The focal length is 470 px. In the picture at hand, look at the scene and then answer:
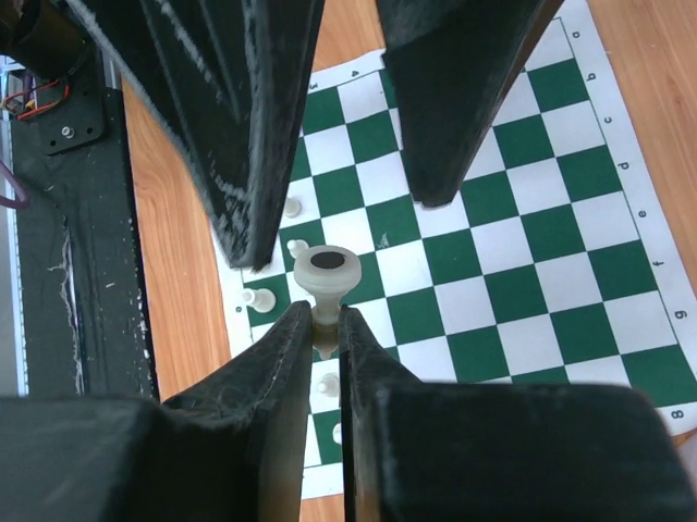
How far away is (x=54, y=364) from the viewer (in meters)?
0.403

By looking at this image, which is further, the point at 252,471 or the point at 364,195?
the point at 364,195

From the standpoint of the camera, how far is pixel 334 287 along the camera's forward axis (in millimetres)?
128

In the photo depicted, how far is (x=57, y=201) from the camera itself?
1.413ft

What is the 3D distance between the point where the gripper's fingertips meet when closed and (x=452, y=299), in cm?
21.5

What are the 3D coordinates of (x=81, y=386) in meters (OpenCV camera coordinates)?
(-0.231, 0.108, 0.399)

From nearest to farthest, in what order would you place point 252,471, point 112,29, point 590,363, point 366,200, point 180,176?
point 252,471, point 112,29, point 590,363, point 366,200, point 180,176

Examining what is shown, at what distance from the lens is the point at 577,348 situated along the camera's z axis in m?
0.325

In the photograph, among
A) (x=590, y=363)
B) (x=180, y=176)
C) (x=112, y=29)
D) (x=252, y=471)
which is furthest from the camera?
(x=180, y=176)

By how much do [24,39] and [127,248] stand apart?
0.196 metres

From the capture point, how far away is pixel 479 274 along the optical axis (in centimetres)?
34.7

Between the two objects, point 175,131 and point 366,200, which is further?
point 366,200

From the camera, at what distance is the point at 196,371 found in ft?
1.245

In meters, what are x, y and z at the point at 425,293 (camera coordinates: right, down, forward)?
(0.057, 0.024, 0.352)

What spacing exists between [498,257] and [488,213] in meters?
0.034

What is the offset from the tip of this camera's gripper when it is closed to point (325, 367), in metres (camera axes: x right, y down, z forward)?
(-0.010, 0.064, 0.209)

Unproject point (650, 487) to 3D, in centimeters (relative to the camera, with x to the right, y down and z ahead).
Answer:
(1.9, 1.4, 3.0)

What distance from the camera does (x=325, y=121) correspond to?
15.45 inches

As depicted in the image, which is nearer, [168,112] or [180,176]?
[168,112]

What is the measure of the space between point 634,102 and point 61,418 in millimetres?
411

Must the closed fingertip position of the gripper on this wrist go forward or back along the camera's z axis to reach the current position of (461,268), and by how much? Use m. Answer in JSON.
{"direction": "forward", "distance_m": 0.201}

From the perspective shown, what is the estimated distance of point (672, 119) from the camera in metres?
0.338

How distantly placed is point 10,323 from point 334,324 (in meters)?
0.415

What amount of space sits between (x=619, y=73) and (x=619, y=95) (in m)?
0.018

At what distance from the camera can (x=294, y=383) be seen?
0.334 feet

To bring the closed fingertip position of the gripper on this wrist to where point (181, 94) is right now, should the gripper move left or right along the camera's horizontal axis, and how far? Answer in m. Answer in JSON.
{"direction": "left", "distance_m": 0.028}

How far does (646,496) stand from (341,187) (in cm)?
35.9
